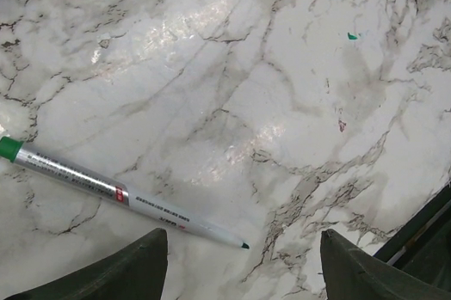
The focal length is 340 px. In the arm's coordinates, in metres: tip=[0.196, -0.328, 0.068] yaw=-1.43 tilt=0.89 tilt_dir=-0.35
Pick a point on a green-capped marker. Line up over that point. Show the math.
Green-capped marker: pixel (9, 147)
Spot straight below the gripper: (201, 216)
Error right in the image ≈ -0.087 m
Error up in the image ≈ 0.040 m
Image right, in the arm's axes = (cos(yaw), sin(yaw)) = (cos(-1.43), sin(-1.43)) = (0.140, -0.990)
Image up, in the arm's axes = (-sin(yaw), cos(yaw)) = (0.990, 0.140)
Move = error right × image right + error up × image up = -0.087 × (0.140, -0.990) + 0.040 × (0.990, 0.140) = (0.027, 0.092) m
Target = tip + move = (0.196, -0.328) + (0.027, 0.092) = (0.223, -0.236) m
Distance to move = √(0.027² + 0.092²) = 0.096 m
Lined up before moving (within 0.02 m)? 0.096 ≥ 0.02, so no
